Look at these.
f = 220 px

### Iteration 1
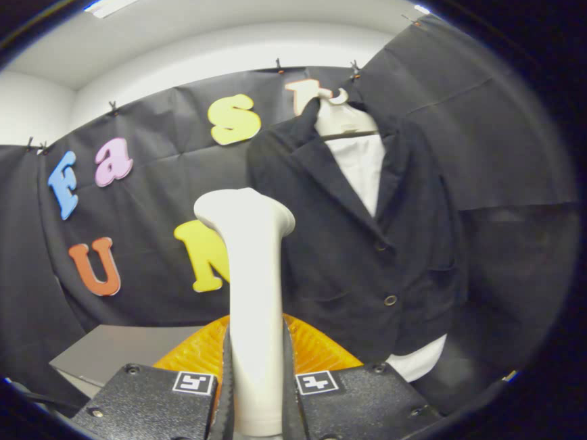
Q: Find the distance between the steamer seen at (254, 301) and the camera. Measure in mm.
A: 113 mm
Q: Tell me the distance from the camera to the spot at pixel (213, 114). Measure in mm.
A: 680 mm
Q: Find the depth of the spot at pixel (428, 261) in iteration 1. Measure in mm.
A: 365 mm
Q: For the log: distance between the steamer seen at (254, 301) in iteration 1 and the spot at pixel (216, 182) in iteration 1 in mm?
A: 659 mm

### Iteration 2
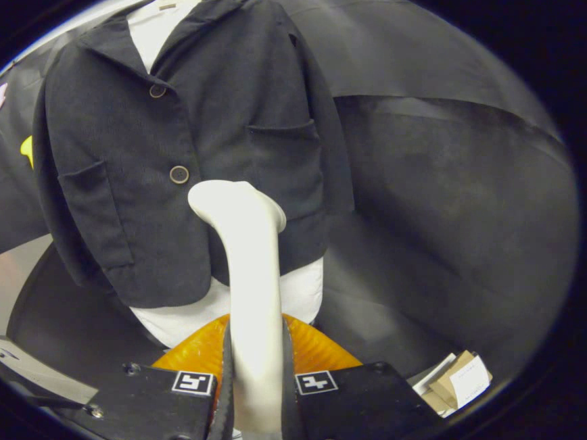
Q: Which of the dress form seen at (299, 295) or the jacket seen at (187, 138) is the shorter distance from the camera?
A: the jacket
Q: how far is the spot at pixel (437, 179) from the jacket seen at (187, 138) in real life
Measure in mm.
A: 435 mm
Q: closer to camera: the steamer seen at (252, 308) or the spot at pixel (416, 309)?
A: the steamer seen at (252, 308)
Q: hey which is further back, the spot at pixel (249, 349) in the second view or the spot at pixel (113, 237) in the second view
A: the spot at pixel (113, 237) in the second view
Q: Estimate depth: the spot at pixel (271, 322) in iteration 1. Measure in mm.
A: 107 mm
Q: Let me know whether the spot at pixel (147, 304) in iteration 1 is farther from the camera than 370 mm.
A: yes
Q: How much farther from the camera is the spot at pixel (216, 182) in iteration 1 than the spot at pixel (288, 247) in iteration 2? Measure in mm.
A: 394 mm
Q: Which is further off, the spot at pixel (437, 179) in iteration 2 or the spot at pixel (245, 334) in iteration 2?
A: the spot at pixel (437, 179) in iteration 2
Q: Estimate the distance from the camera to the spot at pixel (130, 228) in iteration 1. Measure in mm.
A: 637 mm
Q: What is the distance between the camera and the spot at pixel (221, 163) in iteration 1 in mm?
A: 695 mm
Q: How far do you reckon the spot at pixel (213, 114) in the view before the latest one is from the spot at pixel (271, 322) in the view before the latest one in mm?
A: 820 mm
